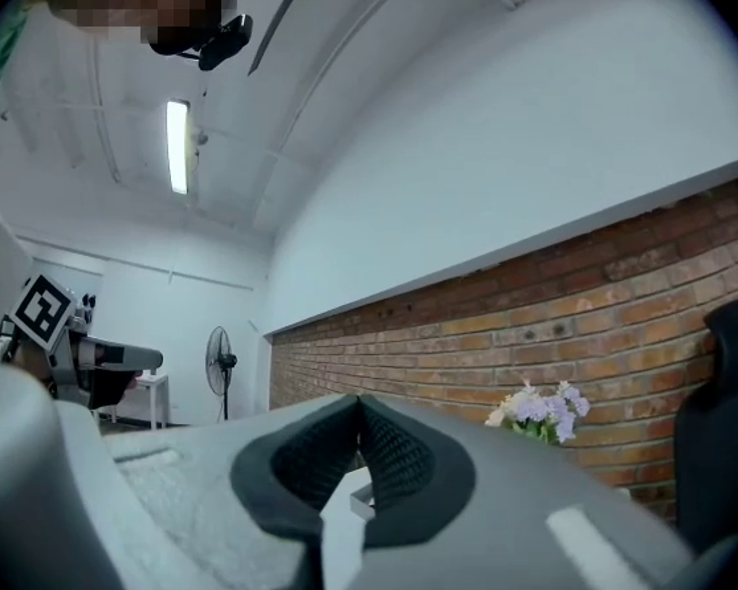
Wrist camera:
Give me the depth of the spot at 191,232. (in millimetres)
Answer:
2405 mm
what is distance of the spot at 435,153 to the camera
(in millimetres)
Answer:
691 mm
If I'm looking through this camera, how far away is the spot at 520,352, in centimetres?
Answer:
50.3 cm
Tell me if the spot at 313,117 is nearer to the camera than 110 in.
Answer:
yes
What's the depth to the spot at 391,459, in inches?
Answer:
2.9 in
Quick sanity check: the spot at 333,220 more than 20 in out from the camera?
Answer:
yes
